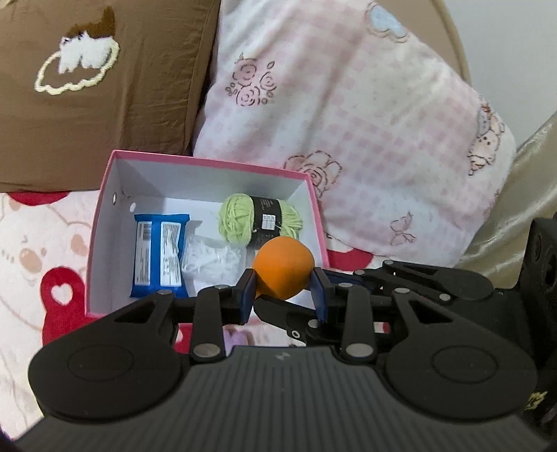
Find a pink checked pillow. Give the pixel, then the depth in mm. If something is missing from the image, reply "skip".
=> 348,139, 357 millimetres
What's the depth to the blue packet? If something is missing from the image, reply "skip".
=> 334 millimetres.
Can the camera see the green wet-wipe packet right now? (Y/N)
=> N.
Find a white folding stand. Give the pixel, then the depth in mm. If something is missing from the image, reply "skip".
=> skip
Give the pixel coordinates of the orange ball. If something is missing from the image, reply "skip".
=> 283,268
